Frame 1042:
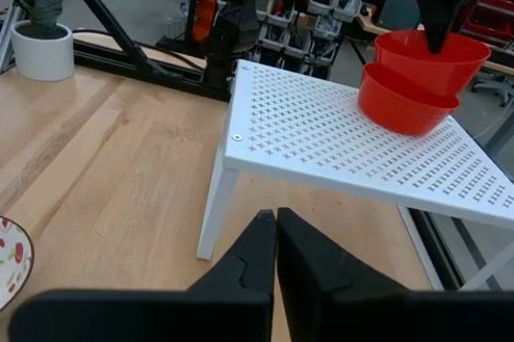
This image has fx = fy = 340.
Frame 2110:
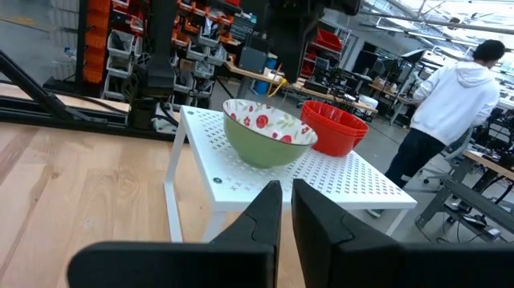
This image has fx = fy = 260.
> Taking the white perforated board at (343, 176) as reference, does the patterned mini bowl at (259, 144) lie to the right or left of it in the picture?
left
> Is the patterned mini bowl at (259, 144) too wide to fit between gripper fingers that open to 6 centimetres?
yes
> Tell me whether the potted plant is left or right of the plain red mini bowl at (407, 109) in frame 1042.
left
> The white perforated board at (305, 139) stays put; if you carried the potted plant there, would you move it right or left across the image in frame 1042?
right
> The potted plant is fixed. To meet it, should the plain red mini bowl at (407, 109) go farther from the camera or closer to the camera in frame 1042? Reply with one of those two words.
farther
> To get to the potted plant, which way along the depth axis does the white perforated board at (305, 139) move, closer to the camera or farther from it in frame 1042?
farther
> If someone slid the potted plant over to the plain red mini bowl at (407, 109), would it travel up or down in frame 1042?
down
